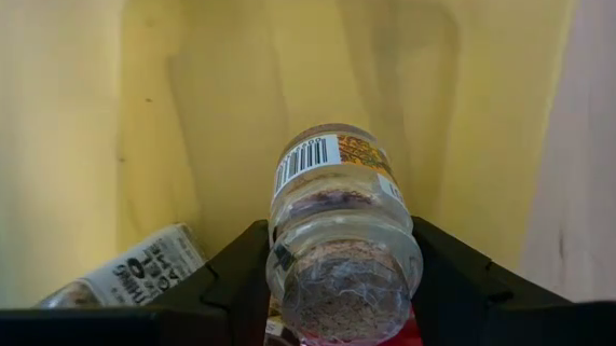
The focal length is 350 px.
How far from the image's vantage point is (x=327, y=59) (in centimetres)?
16.7

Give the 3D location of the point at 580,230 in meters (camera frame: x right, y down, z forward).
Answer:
(0.129, 0.027, 0.165)

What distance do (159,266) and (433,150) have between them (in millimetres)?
134

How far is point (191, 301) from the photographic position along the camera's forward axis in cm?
5.9

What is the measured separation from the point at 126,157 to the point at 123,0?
8.0 centimetres

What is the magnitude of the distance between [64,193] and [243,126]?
111 millimetres

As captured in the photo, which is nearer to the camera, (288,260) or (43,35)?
(288,260)

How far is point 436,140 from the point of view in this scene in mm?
167

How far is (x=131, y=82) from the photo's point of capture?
0.18 metres

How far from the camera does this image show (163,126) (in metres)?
0.18

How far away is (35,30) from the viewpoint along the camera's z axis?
0.593 feet

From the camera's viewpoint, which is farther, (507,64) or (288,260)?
(507,64)

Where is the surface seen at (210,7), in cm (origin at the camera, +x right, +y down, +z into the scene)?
(-4.8, -8.1, 16.9)

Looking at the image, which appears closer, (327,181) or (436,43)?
(327,181)

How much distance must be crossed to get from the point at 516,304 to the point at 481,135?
12.2 centimetres

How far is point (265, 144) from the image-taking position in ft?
0.58

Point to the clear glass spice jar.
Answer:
(341, 234)

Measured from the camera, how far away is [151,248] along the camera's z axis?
0.15m
